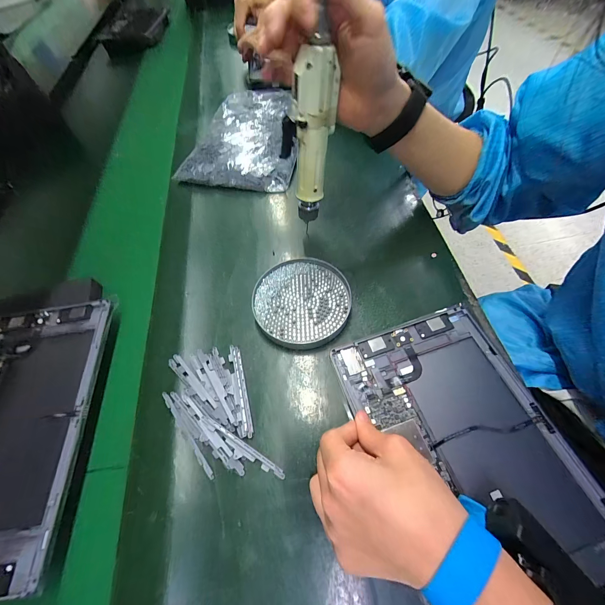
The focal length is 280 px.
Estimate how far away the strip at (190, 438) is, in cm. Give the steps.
Opposite edges: (166, 393), (212, 479)
Actual span ≈ 9.4 cm
Span in the image = √((212 − 166)² + (479 − 393)²) = 98 px
Depth = focal length × actual span / span in the image = 280 × 9.4 / 98 = 26.9 cm
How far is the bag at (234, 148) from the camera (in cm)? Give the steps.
Opposite edges: (176, 170), (294, 170)
Actual span ≈ 21.2 cm
Span in the image = 294 − 176 = 118 px
Depth = focal length × actual span / span in the image = 280 × 21.2 / 118 = 50.3 cm
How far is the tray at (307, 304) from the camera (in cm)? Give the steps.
Opposite edges: (251, 303), (352, 303)
Actual span ≈ 12.3 cm
Span in the image = 352 − 251 = 101 px
Depth = focal length × actual span / span in the image = 280 × 12.3 / 101 = 34.1 cm
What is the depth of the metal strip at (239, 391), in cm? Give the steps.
Opposite edges: (233, 345), (247, 438)
Actual span ≈ 9.7 cm
Span in the image = √((247 − 233)² + (438 − 345)²) = 94 px
Depth = focal length × actual span / span in the image = 280 × 9.7 / 94 = 28.9 cm
